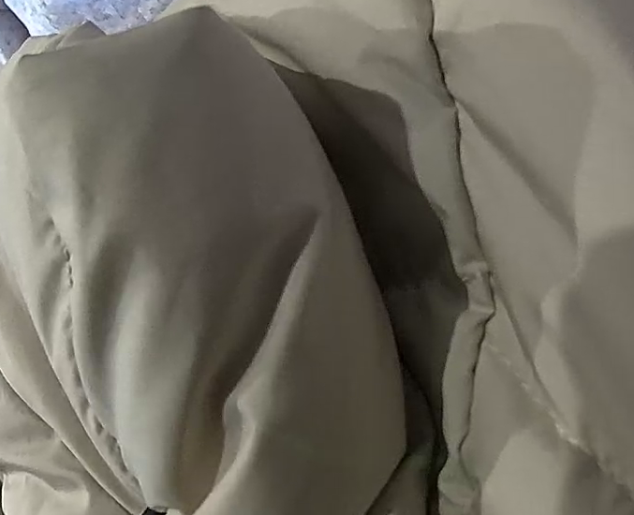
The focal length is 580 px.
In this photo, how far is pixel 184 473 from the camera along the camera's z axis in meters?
0.08

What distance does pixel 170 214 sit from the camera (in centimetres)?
8.3

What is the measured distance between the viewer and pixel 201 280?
8.2 centimetres

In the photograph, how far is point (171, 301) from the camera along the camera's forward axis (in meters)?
0.08

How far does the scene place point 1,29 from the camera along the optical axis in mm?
365

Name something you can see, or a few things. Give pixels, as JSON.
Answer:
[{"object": "jacket", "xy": [403, 301]}]
